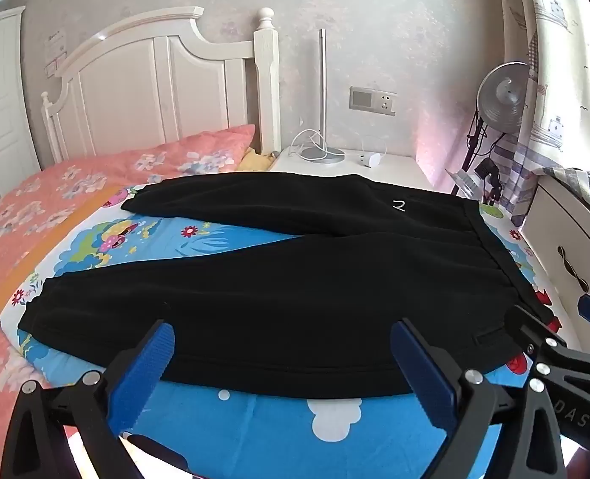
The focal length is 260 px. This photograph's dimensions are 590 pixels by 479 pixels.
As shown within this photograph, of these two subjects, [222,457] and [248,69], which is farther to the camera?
[248,69]

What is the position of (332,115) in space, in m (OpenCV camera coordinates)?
(0.143, -0.467, 0.912)

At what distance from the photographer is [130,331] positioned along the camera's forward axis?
273mm

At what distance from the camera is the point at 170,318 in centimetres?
29.2

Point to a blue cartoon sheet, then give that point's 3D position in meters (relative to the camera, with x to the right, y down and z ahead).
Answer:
(268, 433), at (-0.024, 0.186, 0.202)

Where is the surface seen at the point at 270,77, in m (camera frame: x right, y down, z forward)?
(-0.079, -0.570, 0.795)

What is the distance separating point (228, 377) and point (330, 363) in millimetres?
108

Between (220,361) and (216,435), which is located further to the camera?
(220,361)

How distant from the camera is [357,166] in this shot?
82.3cm

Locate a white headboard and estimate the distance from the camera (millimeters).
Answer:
(148,93), 889 millimeters

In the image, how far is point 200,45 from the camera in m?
0.754

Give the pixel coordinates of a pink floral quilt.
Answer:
(0,242)

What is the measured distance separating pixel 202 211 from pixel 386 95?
2.538ft

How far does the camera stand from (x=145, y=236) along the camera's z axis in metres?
0.482

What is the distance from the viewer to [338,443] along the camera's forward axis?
194 mm

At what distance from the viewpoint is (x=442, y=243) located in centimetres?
39.0

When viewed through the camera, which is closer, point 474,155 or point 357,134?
point 474,155

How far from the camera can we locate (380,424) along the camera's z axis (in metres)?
0.206

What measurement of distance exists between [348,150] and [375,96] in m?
0.240
